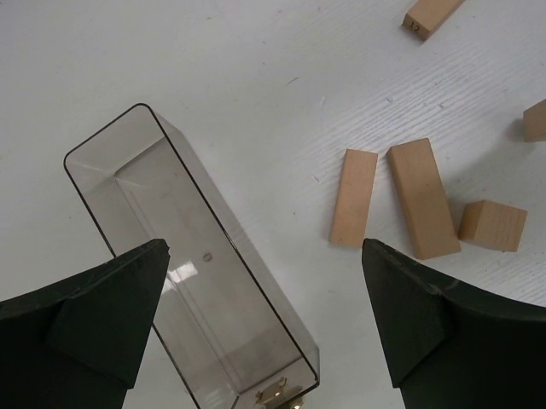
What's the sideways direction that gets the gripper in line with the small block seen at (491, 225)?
right
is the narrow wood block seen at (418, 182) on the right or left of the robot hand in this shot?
right
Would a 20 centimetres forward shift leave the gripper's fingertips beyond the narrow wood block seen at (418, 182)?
yes
